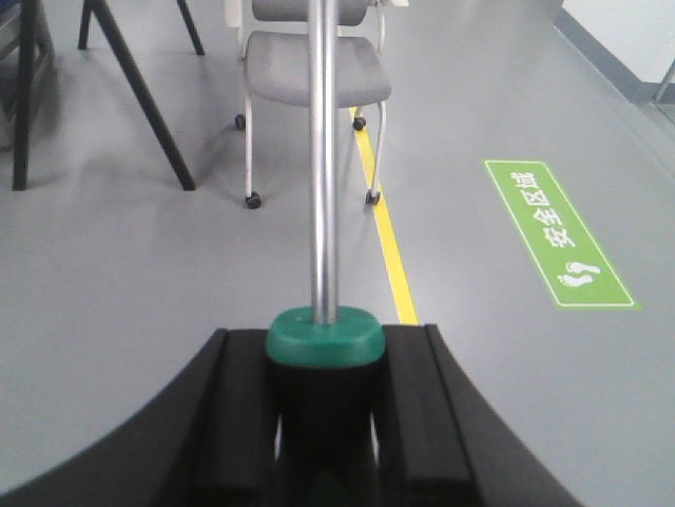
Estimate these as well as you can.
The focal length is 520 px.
(1) Compare the depth of pixel (272, 336) and pixel (21, 322). Which is farther? Reply in plain English.
Solution: Pixel (21, 322) is further.
(2) What's farther from the viewpoint: pixel (532, 193) or pixel (502, 279)? Reply in plain English.
Solution: pixel (532, 193)
(3) Say which is more distant from the camera: pixel (42, 112) or pixel (603, 337). Reply in plain English.
Solution: Pixel (42, 112) is further.
(4) How far is pixel (532, 193) away from pixel (272, 336)? Use m. No need to be exact. Reply in plain English.
Solution: Close to 2.0 meters.
(5) Tell me the distance from the viewpoint to pixel (277, 72). Use m. No need to be exact. Reply in plain English.
Solution: Pixel (277, 72) sits about 1.5 meters away.
